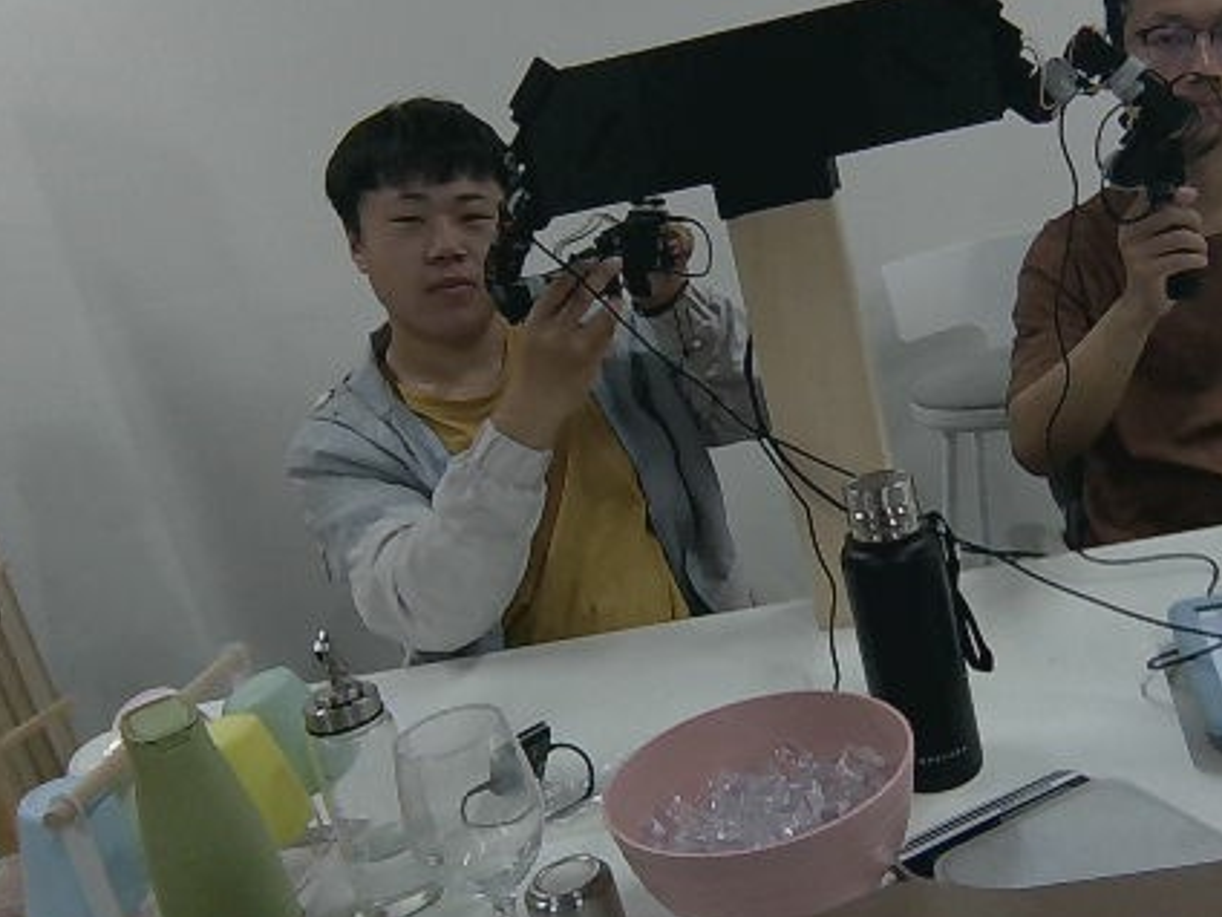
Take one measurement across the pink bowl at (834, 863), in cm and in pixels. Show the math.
Physical size ≈ 18.8 cm
Edge pixels: (610, 827), (910, 790)
Size in pixels = √((910 − 610)² + (827 − 790)²) = 302 px
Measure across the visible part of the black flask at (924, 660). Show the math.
Physical size ≈ 22.0 cm
Edge pixels: (858, 480), (967, 778)
Size in pixels = √((967 − 858)² + (778 − 480)²) = 317 px
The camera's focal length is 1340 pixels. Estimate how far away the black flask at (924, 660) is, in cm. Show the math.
Depth = focal length × physical size / size in pixels = 1340 × 22.0 / 317 = 93.0 cm
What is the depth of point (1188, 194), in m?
1.212
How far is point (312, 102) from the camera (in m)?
2.448
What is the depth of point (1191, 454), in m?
1.548
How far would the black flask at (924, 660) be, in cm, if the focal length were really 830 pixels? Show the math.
Depth = focal length × physical size / size in pixels = 830 × 22.0 / 317 = 57.6 cm
